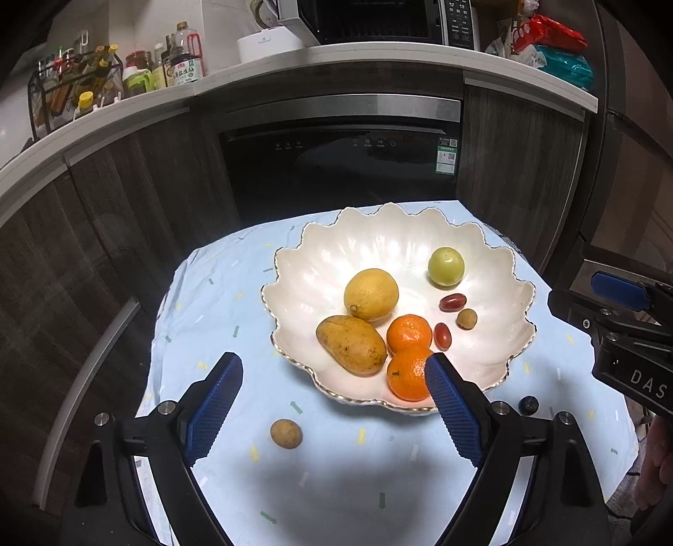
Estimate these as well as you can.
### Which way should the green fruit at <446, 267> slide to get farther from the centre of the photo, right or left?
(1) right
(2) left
(1) right

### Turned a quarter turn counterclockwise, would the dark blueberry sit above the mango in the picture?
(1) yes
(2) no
(1) yes

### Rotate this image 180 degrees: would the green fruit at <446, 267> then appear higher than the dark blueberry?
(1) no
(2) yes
(1) no

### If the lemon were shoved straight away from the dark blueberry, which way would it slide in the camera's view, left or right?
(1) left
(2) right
(1) left

